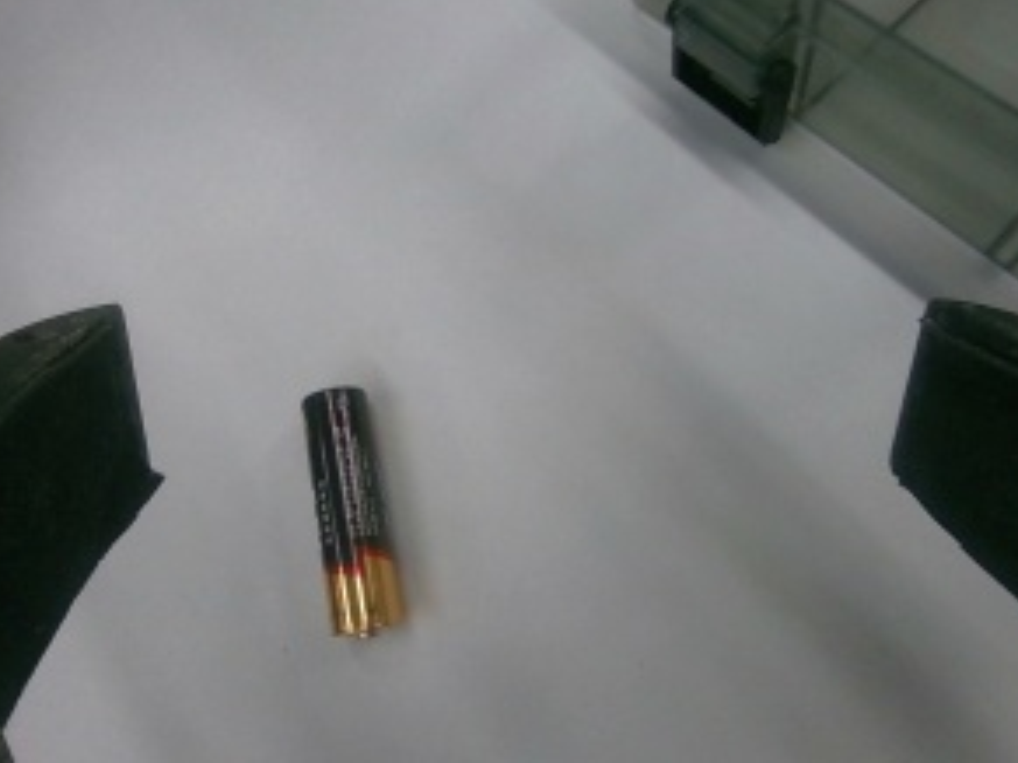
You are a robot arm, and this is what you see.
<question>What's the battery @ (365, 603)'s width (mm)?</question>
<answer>The battery @ (365, 603): about 13 mm.</answer>
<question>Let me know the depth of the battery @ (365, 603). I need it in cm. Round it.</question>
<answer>Estimated at 15 cm.</answer>
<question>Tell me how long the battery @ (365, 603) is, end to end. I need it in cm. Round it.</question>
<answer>Best guess, 5 cm.</answer>
